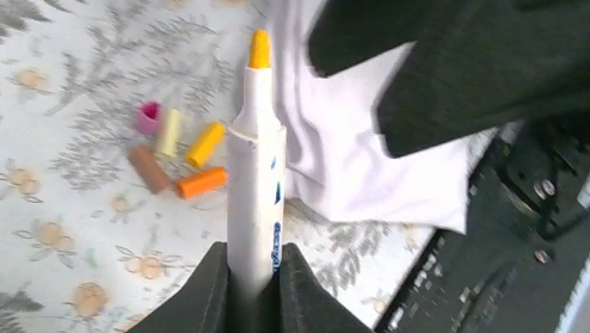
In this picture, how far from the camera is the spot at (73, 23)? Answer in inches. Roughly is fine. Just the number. 12
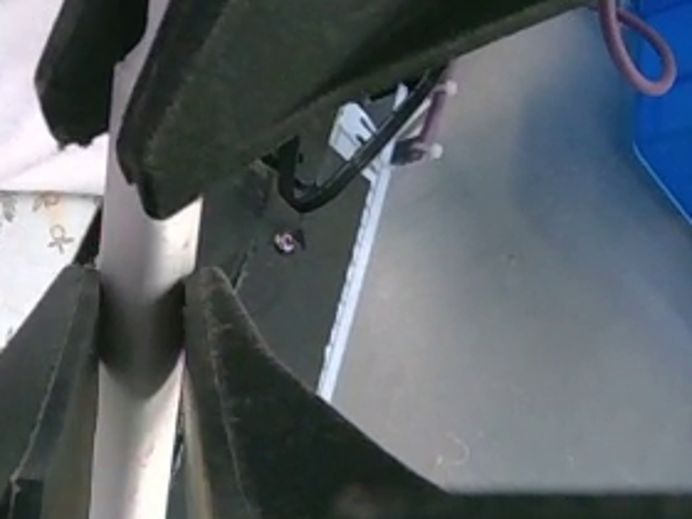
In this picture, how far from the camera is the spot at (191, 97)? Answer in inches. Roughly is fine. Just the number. 5
